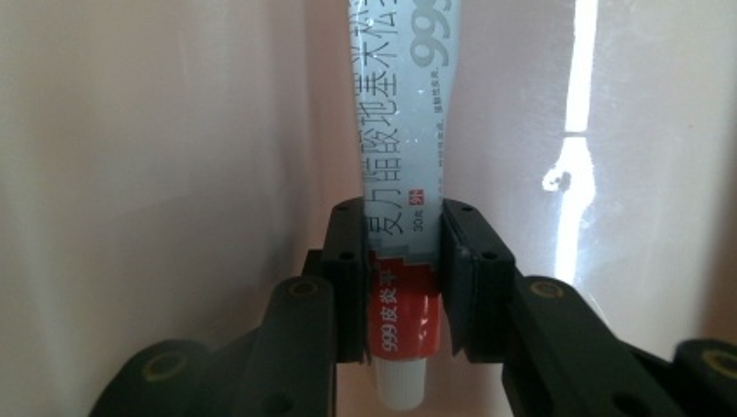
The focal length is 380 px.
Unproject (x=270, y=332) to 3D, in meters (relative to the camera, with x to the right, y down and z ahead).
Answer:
(-0.016, 0.020, 0.062)

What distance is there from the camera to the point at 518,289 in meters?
0.073

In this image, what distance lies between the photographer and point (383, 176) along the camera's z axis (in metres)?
0.091

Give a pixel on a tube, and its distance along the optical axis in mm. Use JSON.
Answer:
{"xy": [400, 261], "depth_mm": 97}

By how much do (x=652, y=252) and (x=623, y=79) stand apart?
6.3 cm

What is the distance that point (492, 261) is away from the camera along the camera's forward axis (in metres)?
0.075

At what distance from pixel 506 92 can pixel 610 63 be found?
3.5 centimetres

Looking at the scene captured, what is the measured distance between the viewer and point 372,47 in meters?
0.082

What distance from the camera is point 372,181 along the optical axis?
0.091 metres

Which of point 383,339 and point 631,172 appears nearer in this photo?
point 383,339

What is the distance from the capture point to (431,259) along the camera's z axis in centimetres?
9.7

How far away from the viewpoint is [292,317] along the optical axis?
0.215 feet

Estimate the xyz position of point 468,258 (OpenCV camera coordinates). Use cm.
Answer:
(2.1, 1.0, 7.9)

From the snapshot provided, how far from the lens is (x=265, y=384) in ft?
0.169

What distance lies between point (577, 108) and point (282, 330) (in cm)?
12.7

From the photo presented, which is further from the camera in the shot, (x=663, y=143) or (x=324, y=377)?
(x=663, y=143)

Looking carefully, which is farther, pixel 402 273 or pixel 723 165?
pixel 723 165
